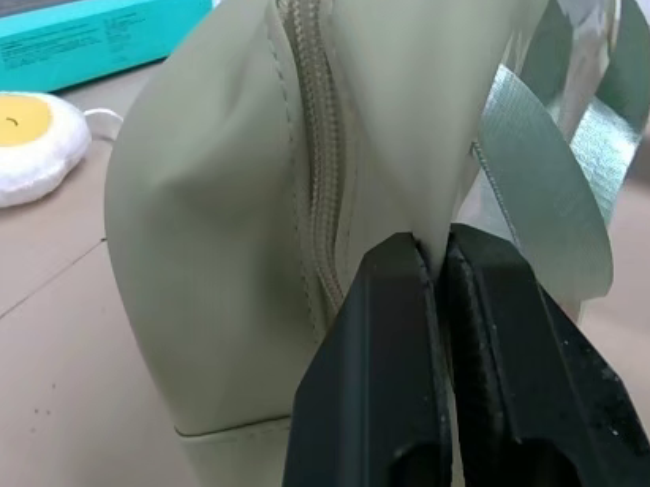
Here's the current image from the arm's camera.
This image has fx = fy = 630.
(1) please estimate depth for the point at 472,304
Tell me briefly.
Solution: Approximately 73 mm.
(2) Depth estimate for the point at 97,41, please. Answer in a sentence.
Solution: The depth is 446 mm.
(3) From where this photo was taken, how far away is the point at 207,19? Tell me briefly.
Solution: Depth: 129 mm.
(4) Next, the distance between the point at 41,117 and the point at 472,304. Tell me briefly.
Solution: ~325 mm
(5) What's the z-distance of the point at 41,117 from the camera? Tell me briefly.
Solution: Looks like 341 mm.
(6) I'd like the distance from the camera to the point at 304,304. Answer in a sentence.
Solution: The camera is 131 mm from the point at 304,304.
